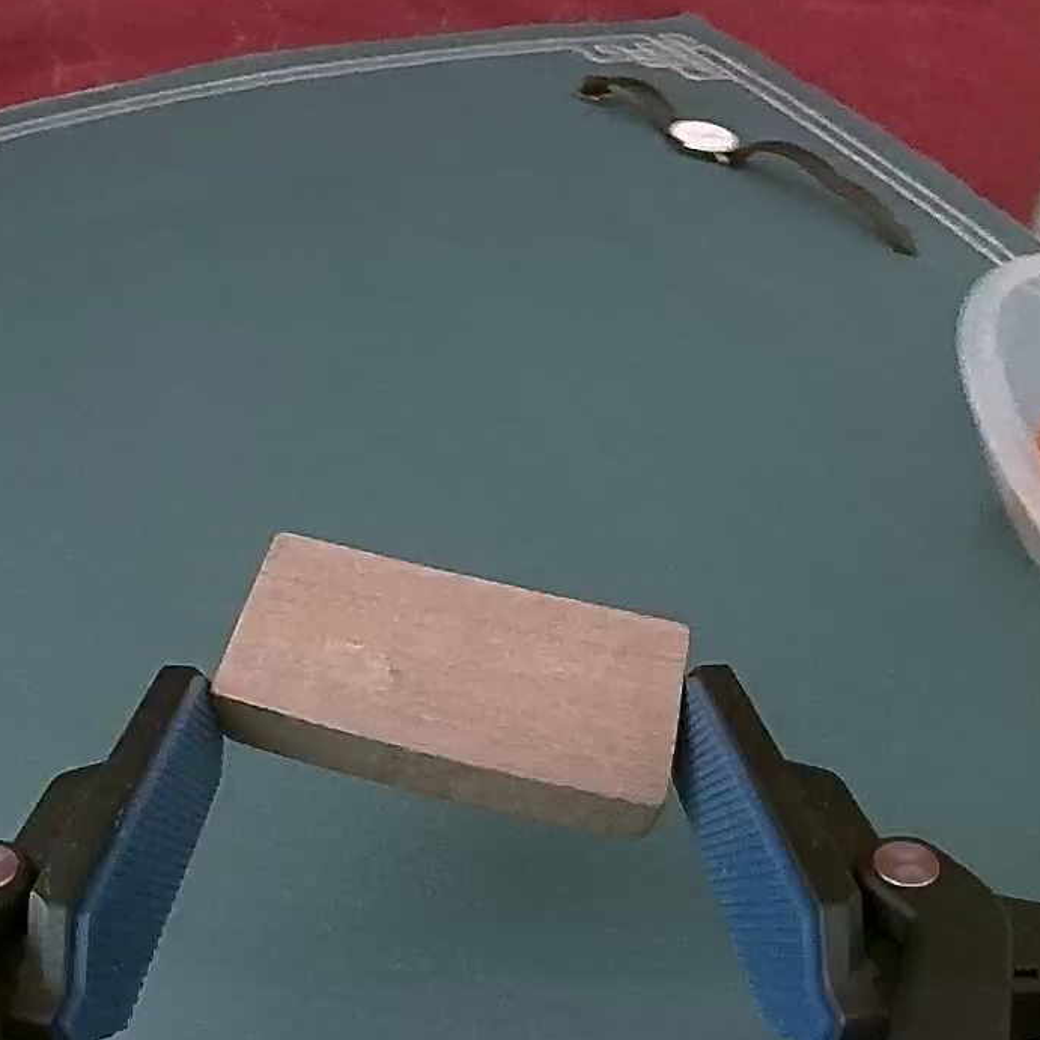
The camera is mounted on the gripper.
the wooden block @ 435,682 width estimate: 2.9 centimeters
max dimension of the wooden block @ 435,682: 5.9 centimeters
